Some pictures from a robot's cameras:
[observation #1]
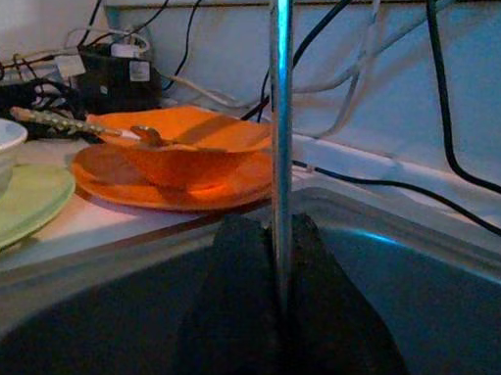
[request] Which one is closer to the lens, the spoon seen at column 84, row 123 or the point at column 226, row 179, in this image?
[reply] the spoon seen at column 84, row 123
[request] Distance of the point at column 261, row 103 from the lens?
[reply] 50.9 centimetres
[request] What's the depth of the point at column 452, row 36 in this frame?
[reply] 36.1 centimetres
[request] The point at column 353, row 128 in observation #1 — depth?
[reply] 46.1 centimetres
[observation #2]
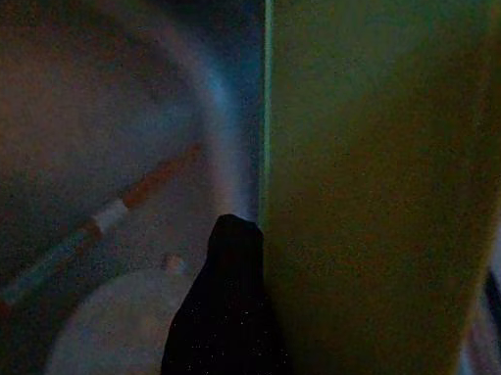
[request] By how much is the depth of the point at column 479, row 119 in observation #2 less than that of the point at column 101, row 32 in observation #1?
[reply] 71.4 centimetres
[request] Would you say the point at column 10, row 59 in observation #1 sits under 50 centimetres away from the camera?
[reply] nope
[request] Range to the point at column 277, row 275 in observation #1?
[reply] 7.1 centimetres
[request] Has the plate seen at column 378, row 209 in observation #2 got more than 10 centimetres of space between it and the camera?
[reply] nope
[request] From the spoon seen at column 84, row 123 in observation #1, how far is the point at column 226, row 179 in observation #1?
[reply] 14.4 centimetres
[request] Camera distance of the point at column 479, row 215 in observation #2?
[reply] 5.5 centimetres
